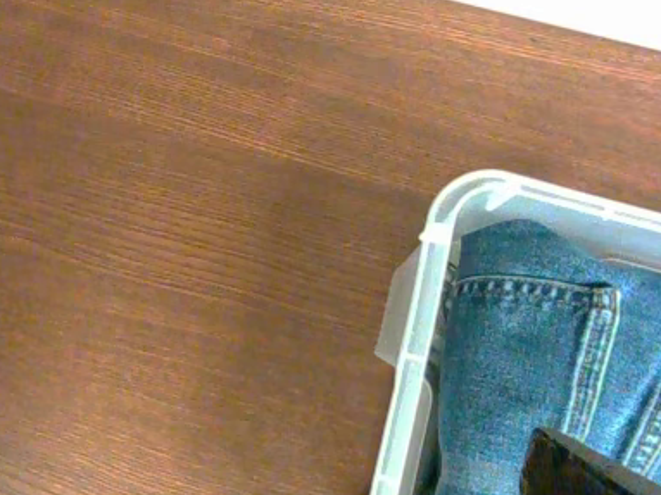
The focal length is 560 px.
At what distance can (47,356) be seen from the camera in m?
0.339

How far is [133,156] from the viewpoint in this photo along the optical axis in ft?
1.214

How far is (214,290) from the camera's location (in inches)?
14.26

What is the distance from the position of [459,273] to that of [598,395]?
0.079 meters

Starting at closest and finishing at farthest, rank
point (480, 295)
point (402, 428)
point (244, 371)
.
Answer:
point (402, 428), point (480, 295), point (244, 371)

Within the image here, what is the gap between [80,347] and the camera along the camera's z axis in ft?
1.124

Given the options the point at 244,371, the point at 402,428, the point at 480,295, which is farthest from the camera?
the point at 244,371

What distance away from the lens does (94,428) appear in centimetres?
33.6

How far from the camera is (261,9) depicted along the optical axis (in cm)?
40.3

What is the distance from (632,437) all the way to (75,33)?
0.411 metres

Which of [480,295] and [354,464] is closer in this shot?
[480,295]

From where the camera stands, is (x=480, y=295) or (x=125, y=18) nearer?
(x=480, y=295)

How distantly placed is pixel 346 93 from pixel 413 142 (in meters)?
0.058

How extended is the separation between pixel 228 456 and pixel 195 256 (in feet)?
0.428

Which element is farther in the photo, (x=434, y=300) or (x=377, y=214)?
(x=377, y=214)

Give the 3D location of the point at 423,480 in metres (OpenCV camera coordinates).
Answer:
(0.043, 0.110, 0.269)

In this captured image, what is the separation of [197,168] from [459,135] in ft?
0.601

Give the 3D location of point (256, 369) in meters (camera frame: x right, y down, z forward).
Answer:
(-0.049, 0.079, 0.357)

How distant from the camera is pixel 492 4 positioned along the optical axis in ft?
1.391

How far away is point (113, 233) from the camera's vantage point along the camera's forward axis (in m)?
0.359

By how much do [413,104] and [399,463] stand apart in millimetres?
257

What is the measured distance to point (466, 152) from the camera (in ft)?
1.328

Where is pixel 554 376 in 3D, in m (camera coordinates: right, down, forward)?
(0.096, 0.056, 0.255)
